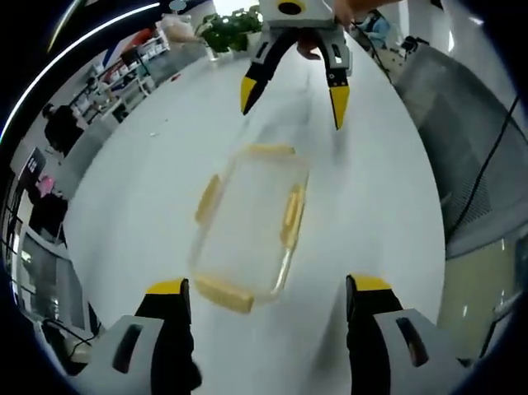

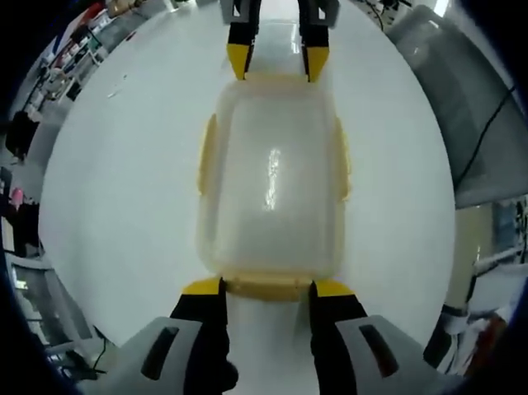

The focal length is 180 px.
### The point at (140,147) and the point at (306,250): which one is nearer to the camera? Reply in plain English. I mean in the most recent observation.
It's the point at (306,250).

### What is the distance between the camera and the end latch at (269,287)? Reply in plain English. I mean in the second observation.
About 11.1 cm from the camera.

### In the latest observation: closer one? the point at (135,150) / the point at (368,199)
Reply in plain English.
I'd say the point at (368,199).

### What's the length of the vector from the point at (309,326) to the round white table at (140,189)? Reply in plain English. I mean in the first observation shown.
Around 34.4 cm.

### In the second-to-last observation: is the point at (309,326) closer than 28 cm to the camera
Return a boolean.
true

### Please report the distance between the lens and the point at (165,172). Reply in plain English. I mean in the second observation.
Its depth is about 15.4 cm.

